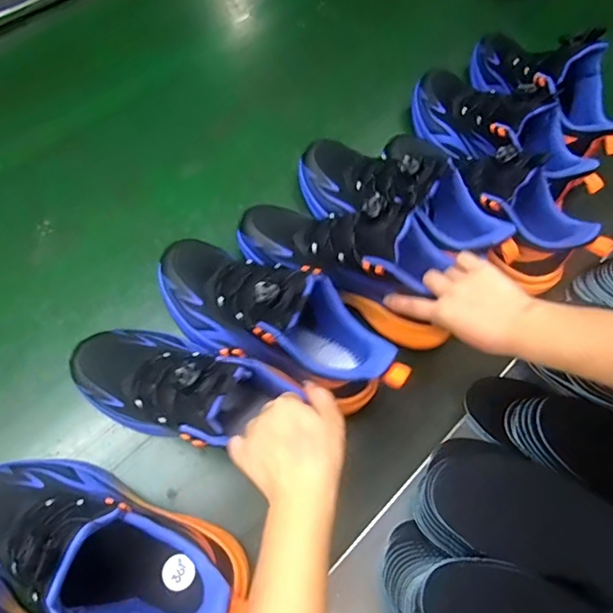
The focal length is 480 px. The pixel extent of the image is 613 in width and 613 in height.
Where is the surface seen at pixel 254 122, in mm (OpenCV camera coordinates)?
(-72, -256, 667)

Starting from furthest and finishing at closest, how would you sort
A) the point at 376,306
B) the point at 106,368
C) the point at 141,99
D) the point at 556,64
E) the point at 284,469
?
the point at 141,99 → the point at 556,64 → the point at 376,306 → the point at 106,368 → the point at 284,469

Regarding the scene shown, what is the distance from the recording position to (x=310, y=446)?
335 mm

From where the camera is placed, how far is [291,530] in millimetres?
298

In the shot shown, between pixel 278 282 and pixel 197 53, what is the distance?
1.587ft

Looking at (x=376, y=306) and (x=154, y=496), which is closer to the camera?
(x=154, y=496)

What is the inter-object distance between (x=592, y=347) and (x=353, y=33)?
2.087 ft

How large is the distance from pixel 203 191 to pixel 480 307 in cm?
37.8

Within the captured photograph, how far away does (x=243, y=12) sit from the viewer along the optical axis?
751mm

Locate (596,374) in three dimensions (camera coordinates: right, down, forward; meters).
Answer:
(0.210, 0.049, 0.350)

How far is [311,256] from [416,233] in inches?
4.38

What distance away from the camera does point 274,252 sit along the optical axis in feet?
1.675

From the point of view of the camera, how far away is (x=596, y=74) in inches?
23.87

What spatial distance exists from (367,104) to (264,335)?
1.516 feet

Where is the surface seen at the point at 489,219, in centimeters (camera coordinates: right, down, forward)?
(19.8, -9.4, 52.0)

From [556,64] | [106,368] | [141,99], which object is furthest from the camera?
[141,99]

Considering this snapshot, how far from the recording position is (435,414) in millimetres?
523

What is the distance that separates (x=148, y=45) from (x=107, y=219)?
0.318 m

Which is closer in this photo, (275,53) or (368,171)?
(368,171)

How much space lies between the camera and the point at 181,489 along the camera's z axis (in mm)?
468

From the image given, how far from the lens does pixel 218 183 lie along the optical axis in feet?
2.043

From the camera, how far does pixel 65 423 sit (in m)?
0.484
